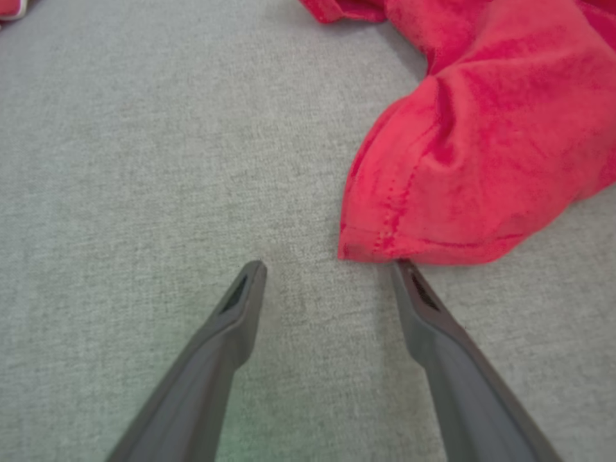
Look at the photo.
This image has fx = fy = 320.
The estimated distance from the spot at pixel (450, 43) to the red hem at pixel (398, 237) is nine centimetres.
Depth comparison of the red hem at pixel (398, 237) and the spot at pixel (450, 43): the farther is the spot at pixel (450, 43).
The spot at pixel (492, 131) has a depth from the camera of nine centimetres.
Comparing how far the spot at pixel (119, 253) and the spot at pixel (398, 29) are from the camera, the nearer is the spot at pixel (119, 253).
